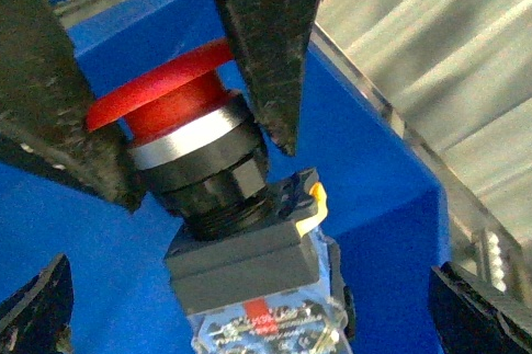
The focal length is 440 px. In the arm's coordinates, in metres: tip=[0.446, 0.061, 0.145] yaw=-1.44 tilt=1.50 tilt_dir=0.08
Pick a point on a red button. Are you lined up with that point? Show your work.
Red button: pixel (234, 238)
Where the gripper would land if lowered straight down: (246, 276)
Error right in the picture ≈ -0.011 m
Error up in the picture ≈ -0.003 m
Picture right, in the arm's axes = (cos(yaw), sin(yaw)) = (cos(-1.44), sin(-1.44)) = (0.130, -0.991)
Picture up, in the arm's axes = (-sin(yaw), cos(yaw)) = (0.991, 0.130)
Move = error right · picture right + error up · picture up = -0.011 · (0.130, -0.991) + (-0.003) · (0.991, 0.130) = (-0.004, 0.011) m
New position = tip + move = (0.446, 0.061) + (-0.004, 0.011) = (0.442, 0.072) m
Length of the move = √((-0.004)² + 0.011²) = 0.012 m
Lined up (within 0.02 m)? 0.012 < 0.02, so yes
